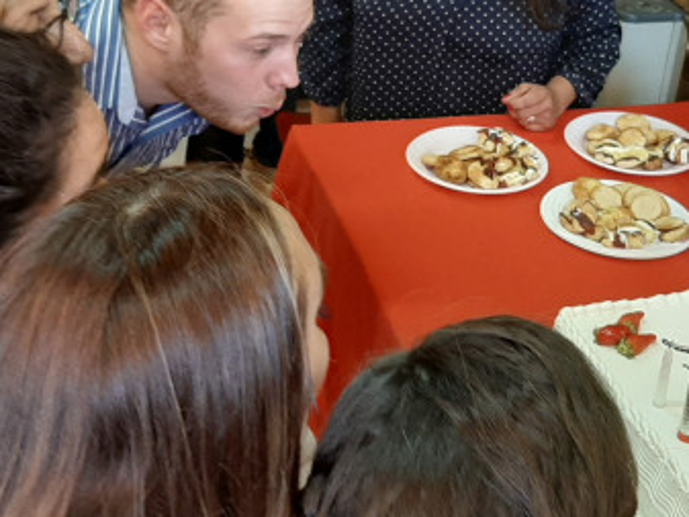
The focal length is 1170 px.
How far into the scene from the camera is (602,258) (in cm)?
179

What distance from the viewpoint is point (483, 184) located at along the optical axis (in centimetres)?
193

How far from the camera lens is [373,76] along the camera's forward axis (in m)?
2.39

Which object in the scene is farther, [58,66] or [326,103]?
[326,103]

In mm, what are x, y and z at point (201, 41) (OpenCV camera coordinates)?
(-219, -335, 1802)

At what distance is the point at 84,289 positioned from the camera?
2.87 ft

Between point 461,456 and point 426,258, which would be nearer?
point 461,456

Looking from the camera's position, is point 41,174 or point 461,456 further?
point 41,174

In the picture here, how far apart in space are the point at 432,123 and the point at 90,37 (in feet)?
2.07

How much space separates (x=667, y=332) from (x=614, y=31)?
39.3 inches

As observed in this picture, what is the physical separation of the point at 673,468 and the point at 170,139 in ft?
3.79

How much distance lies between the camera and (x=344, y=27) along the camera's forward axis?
2466 mm

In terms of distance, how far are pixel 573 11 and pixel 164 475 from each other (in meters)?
1.64

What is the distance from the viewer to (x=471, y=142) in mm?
2079

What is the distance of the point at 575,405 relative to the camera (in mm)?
915

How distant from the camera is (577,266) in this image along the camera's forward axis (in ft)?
5.77

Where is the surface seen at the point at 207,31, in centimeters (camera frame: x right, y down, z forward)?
(-21, -35, 179)

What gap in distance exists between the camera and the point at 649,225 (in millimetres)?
1833

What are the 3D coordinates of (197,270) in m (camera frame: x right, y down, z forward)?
(-0.11, 0.01, 0.90)

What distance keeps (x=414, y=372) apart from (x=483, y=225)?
954mm

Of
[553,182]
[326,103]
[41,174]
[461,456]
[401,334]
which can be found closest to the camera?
[461,456]

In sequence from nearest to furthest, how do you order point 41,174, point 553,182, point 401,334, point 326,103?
1. point 41,174
2. point 401,334
3. point 553,182
4. point 326,103

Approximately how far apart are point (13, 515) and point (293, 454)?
0.73 ft
